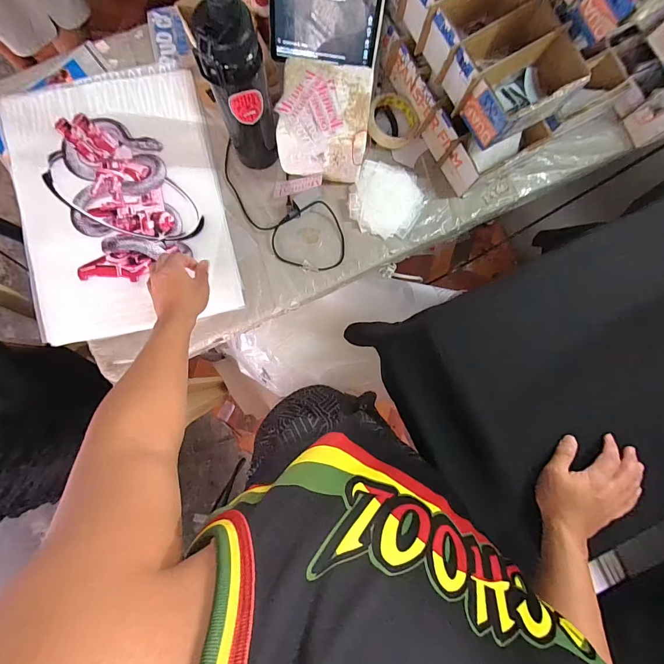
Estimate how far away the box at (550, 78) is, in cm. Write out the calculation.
Edge pixels: (464, 123), (580, 55)
Actual size ≈ 21.0 cm
Size in pixels = sqrt((580 - 464)^2 + (123 - 55)^2) = 134 px
Focal length ≈ 340 px
Depth = focal length * actual size / size in pixels = 340 * 21.0 / 134 = 53.3 cm
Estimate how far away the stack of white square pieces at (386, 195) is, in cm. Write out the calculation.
Edge pixels: (386, 163), (386, 239)
Actual size ≈ 13.9 cm
Size in pixels = 239 - 163 = 76 px
Depth = focal length * actual size / size in pixels = 340 * 13.9 / 76 = 62.2 cm
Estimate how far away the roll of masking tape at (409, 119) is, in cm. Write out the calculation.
Edge pixels: (392, 92), (392, 150)
Actual size ≈ 10.7 cm
Size in pixels = 150 - 92 = 58 px
Depth = focal length * actual size / size in pixels = 340 * 10.7 / 58 = 62.7 cm
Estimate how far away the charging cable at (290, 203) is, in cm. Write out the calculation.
Edge pixels: (224, 177), (345, 255)
Actual size ≈ 25.6 cm
Size in pixels = sqrt((345 - 224)^2 + (255 - 177)^2) = 144 px
Depth = focal length * actual size / size in pixels = 340 * 25.6 / 144 = 60.4 cm
